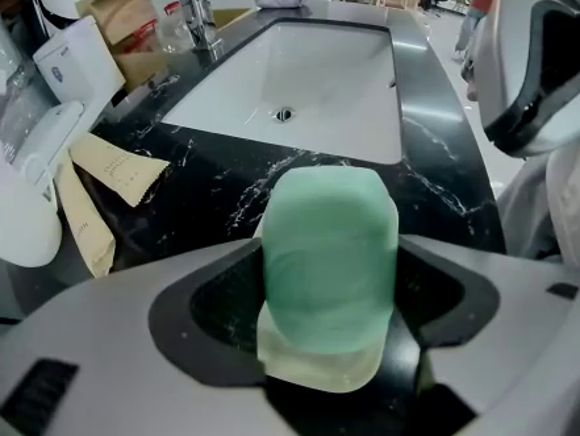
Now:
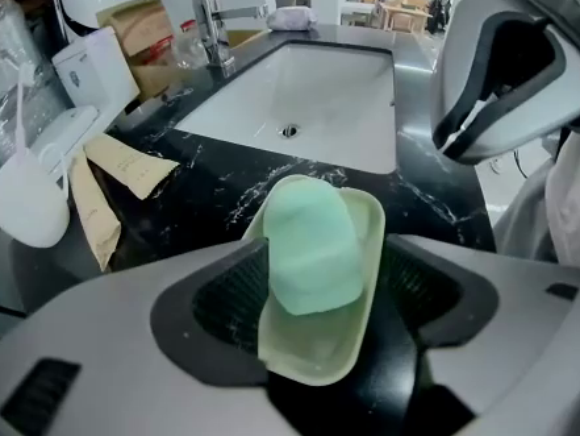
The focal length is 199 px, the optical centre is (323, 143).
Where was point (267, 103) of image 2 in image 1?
[259, 86]
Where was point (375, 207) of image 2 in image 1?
[387, 202]
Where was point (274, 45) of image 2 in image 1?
[263, 24]
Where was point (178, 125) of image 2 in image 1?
[165, 118]
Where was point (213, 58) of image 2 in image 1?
[200, 41]
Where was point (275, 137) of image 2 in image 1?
[269, 122]
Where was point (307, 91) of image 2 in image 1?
[300, 72]
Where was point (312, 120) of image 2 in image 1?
[307, 102]
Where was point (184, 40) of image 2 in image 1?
[169, 23]
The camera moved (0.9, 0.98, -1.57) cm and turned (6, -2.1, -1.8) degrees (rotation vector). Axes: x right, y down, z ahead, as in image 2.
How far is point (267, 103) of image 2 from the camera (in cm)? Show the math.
Match in image 1: (259, 86)
Lens distortion: small
Corrected for the turn = (259, 86) rotated by (-6, 2.1, 1.8) degrees = (270, 107)
Disparity in y = 107 - 103 = 4 px, too small to triangulate
Depth by eye ≈ 48.6 cm
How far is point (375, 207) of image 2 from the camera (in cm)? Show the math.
Match in image 1: (387, 202)
Lens distortion: small
Corrected for the turn = (387, 202) rotated by (-6, 2.1, 1.8) degrees = (395, 229)
Disparity in y = 229 - 207 = 22 px
Pixels from centre = 229 - 143 = 86 px
Depth = (focal length × move down - pixels from centre × move ahead) / disparity = (199 × 0.98 - 86 × (-1.57)) / 22 = (195.02 - (-135.02)) / 22 = 330.04 / 22 = 15.0 cm
